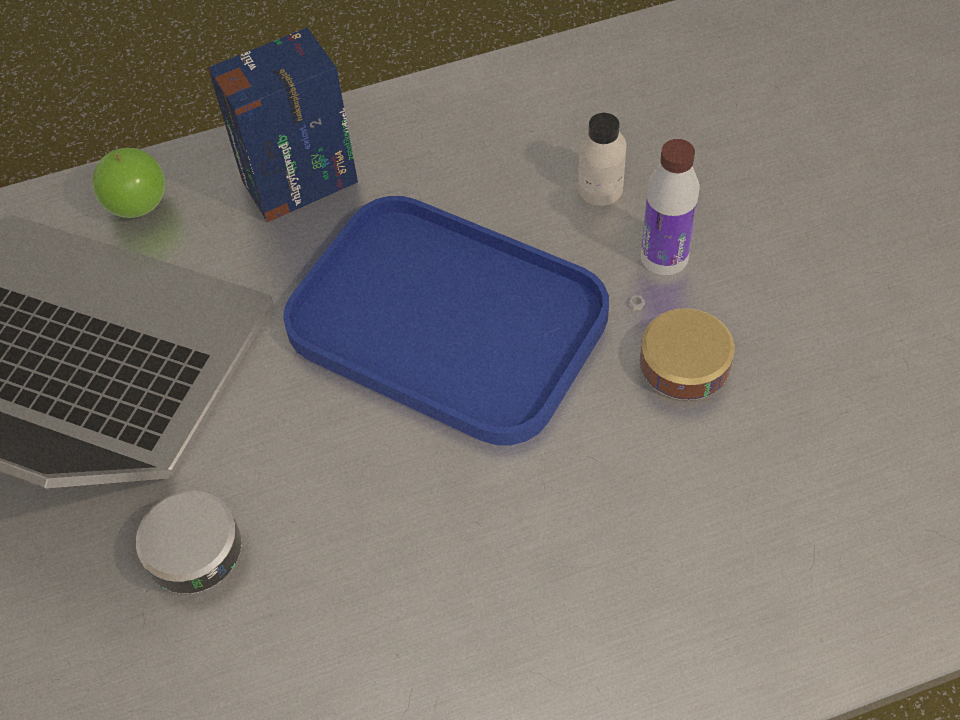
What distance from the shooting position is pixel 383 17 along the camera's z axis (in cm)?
275.7

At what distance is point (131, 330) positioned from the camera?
1203 mm

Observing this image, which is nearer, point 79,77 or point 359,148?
point 359,148

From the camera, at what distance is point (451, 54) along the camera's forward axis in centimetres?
268.3

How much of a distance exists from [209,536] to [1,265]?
0.408 metres

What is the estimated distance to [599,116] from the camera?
4.004 ft

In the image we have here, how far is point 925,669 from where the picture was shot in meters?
0.998

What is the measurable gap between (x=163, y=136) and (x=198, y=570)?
1.730m

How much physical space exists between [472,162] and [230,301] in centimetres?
30.0

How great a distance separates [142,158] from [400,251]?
28.0cm

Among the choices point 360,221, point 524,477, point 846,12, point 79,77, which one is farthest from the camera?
point 79,77

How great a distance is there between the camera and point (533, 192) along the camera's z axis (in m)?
1.295

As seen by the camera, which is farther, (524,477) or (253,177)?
(253,177)

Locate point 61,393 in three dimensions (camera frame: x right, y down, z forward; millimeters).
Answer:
(-394, 32, 1167)

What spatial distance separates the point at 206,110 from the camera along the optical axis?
8.600 ft

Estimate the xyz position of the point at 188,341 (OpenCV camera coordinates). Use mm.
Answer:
(-281, -18, 1194)

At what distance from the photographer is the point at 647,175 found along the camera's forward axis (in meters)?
1.301
